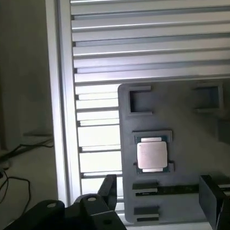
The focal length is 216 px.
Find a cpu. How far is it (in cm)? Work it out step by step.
Position in the image: (152, 154)
Edges: (151, 137), (152, 172)
Span in pixels = √((152 - 151)² + (172 - 137)²) = 35 px
True span ≈ 4.9 cm
Distance from the camera = focal length × true span / span in pixels = 216 × 4.9 / 35 = 30.2 cm
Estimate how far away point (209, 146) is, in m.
0.32
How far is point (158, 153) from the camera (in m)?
0.30
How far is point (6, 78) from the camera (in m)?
1.14
